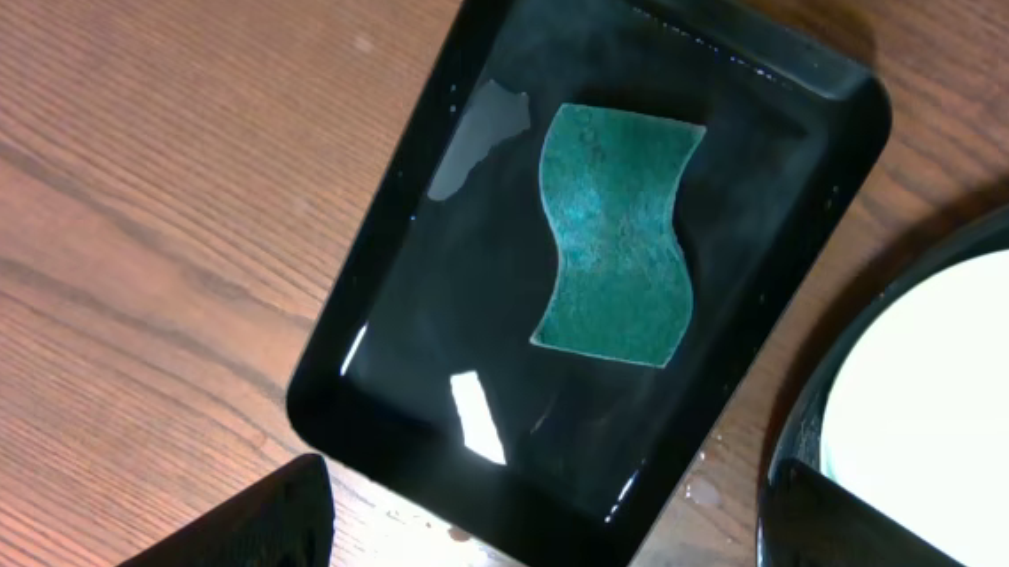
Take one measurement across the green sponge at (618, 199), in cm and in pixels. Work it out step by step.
Real size: about 12.2 cm
Opposite edges: (607, 359), (625, 111)
Size in the image = sqrt((625 - 607)^2 + (359 - 111)^2) = 249 px
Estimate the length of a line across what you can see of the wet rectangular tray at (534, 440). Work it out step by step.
Real size: about 19.1 cm
Opposite edges: (395, 157), (758, 349)
Size in the image = sqrt((758 - 395)^2 + (349 - 157)^2) = 411 px
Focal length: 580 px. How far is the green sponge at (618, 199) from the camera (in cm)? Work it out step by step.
Distance = focal length * real size / size in the image = 580 * 12.2 / 249 = 28.4 cm
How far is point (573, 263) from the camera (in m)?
0.292
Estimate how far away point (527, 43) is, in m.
0.285
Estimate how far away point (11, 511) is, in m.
0.355
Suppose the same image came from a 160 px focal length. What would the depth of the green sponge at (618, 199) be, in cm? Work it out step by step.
Distance = focal length * real size / size in the image = 160 * 12.2 / 249 = 7.8 cm
